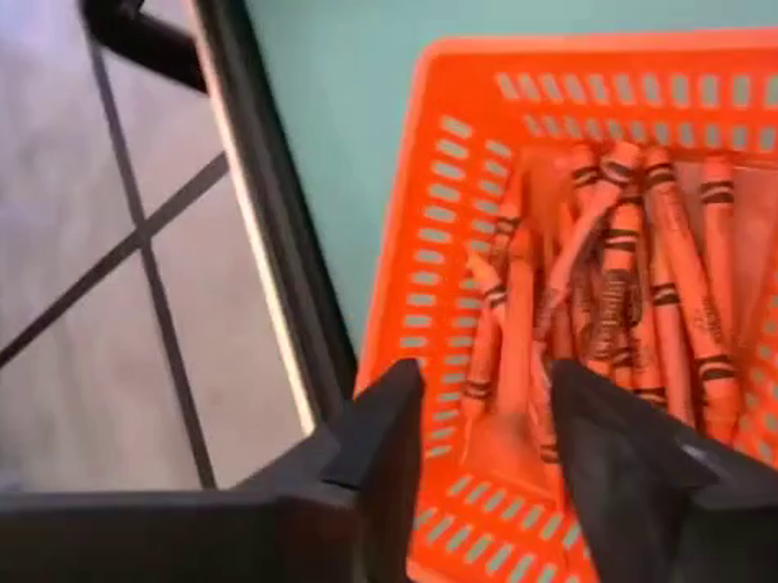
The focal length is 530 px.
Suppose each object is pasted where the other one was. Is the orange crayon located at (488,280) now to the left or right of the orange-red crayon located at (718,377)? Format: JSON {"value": "right"}
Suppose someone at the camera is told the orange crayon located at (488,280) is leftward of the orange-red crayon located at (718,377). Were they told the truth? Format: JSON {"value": "yes"}
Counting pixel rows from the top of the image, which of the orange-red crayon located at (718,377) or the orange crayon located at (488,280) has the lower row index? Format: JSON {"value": "the orange crayon"}
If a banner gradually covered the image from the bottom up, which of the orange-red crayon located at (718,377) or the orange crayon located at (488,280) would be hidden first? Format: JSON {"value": "the orange-red crayon"}
